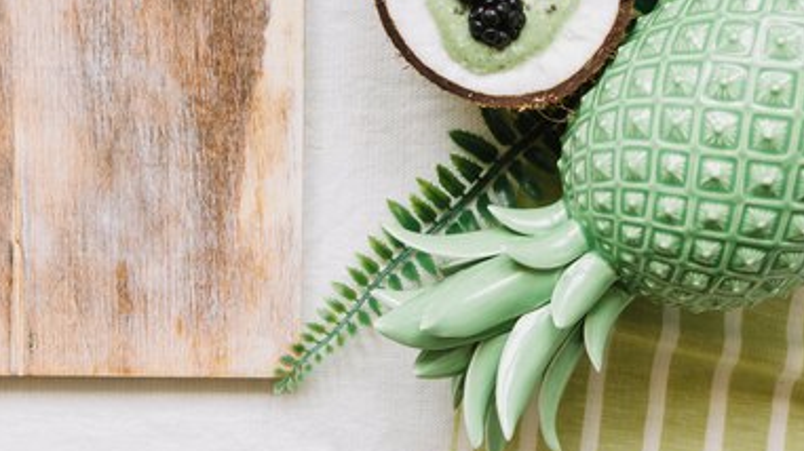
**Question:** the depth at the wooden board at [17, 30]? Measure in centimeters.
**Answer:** 85.6 centimeters

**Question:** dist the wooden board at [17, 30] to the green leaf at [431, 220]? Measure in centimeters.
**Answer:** 19.8 centimeters

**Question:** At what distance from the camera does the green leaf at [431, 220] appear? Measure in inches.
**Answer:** 32.7 inches

